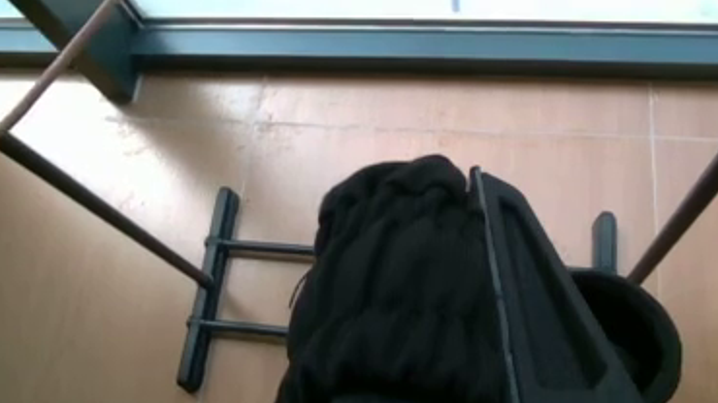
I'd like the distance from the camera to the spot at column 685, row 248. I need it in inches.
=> About 43.9 inches.
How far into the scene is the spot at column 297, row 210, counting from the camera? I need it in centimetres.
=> 129.4 centimetres from the camera.
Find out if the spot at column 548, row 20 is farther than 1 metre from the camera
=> Yes.
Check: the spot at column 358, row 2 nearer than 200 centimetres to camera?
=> Yes.
